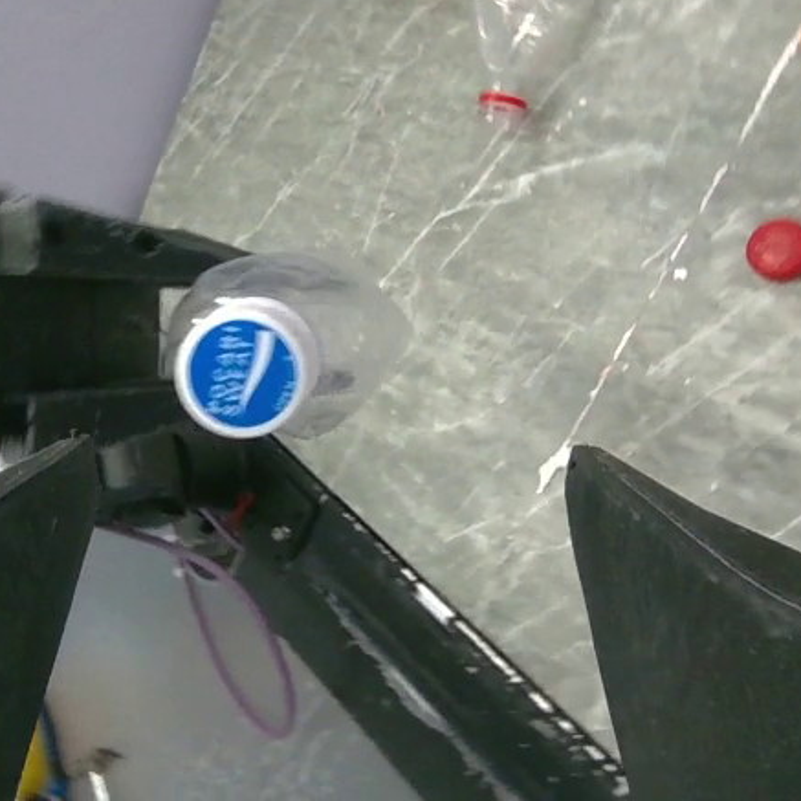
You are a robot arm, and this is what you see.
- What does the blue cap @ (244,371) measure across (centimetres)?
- about 2.8 centimetres
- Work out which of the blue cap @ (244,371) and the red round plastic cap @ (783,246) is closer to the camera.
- the blue cap
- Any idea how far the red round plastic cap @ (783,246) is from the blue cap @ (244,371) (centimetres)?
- about 33.6 centimetres
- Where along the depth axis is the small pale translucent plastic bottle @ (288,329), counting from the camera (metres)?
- about 0.177 metres
